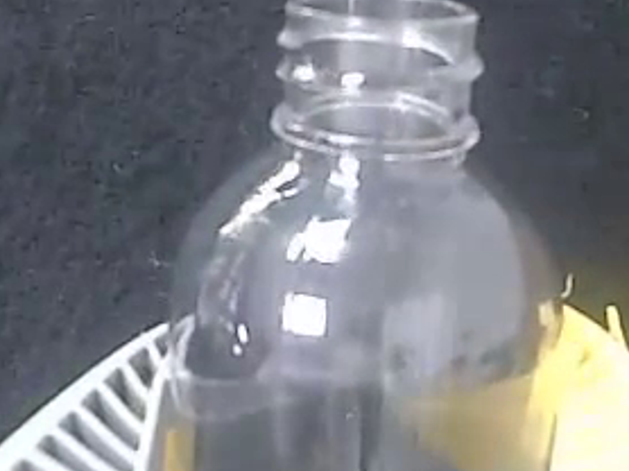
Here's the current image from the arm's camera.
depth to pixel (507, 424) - 103 mm.
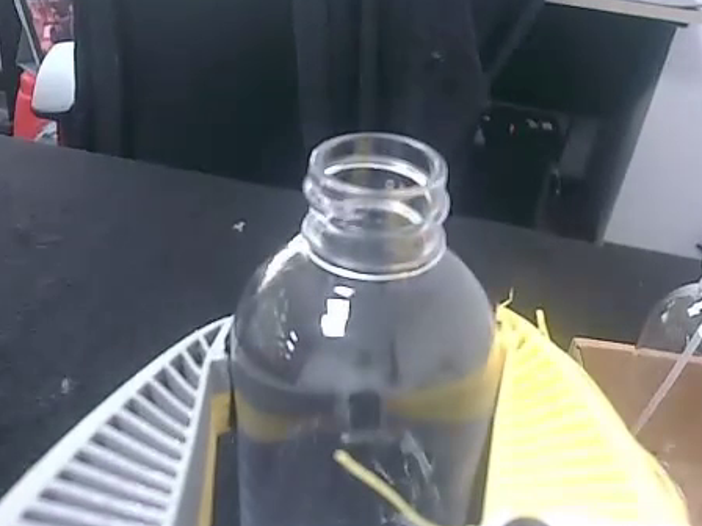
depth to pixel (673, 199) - 1812 mm.
